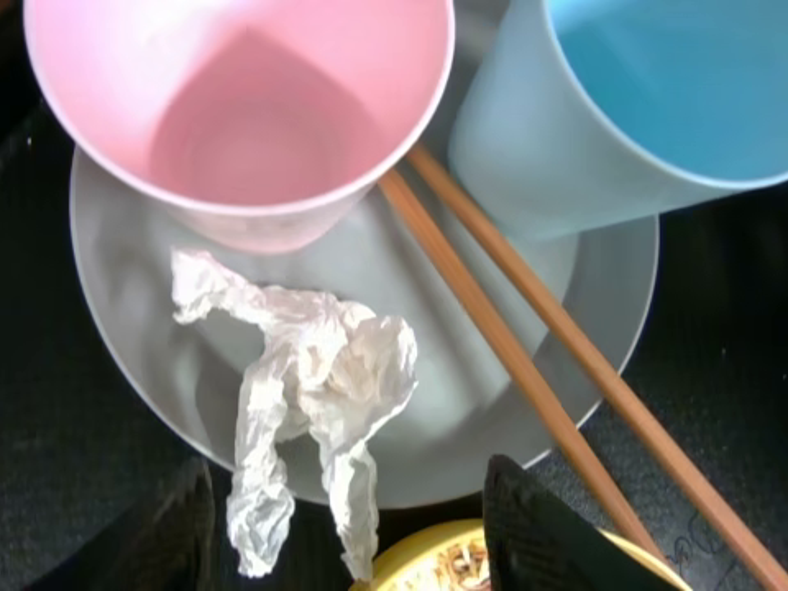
Suppose the right side of the image were blacked out. Would the pink cup at (247, 105) be hidden?
=> no
Which vertical edge of the frame is not the closest one to the blue cup at (706, 79), right or left?
=> left
A curtain drawn sideways across the camera's view hides the blue cup at (706, 79) sooner than the pink cup at (247, 105). Was it drawn from the left or right?
=> right
